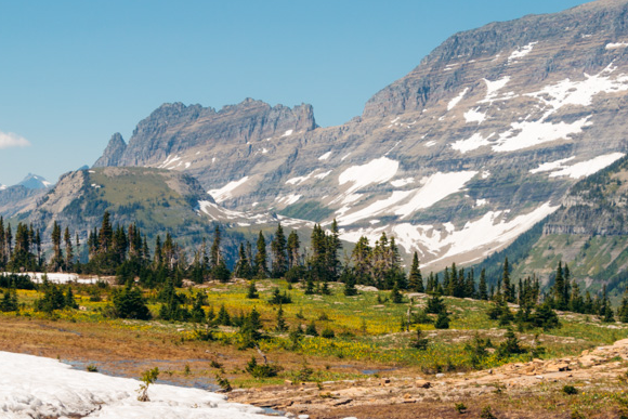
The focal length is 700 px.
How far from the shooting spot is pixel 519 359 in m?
54.1

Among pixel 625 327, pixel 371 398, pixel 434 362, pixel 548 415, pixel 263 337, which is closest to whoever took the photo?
pixel 548 415

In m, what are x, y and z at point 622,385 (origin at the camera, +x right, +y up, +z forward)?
(14.70, -8.48, 33.35)

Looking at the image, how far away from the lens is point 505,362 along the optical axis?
173 ft

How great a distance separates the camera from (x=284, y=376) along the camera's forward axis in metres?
47.3

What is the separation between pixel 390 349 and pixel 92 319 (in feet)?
112

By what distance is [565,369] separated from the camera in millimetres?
40164

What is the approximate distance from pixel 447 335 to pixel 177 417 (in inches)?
1810

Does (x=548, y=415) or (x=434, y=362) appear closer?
(x=548, y=415)

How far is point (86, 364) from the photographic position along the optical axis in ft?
154

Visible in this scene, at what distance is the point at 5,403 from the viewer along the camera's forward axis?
2339 cm

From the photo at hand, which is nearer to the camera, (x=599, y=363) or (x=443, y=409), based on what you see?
(x=443, y=409)

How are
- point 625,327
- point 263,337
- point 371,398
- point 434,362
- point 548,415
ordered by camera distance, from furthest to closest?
1. point 625,327
2. point 263,337
3. point 434,362
4. point 371,398
5. point 548,415

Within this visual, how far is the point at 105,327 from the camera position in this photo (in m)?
70.3

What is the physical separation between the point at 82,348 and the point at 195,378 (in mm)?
14960

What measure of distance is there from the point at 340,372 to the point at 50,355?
20.6 metres

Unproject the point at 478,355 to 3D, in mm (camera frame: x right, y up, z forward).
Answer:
(12861, -11553, 54731)

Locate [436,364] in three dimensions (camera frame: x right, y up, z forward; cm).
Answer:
(907, -1151, 5144)

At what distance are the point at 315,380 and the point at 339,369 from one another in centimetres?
943

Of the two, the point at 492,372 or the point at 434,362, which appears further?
the point at 434,362

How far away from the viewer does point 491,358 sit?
5340 cm

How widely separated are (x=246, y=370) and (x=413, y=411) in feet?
60.5

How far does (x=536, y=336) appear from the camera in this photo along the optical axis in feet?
204
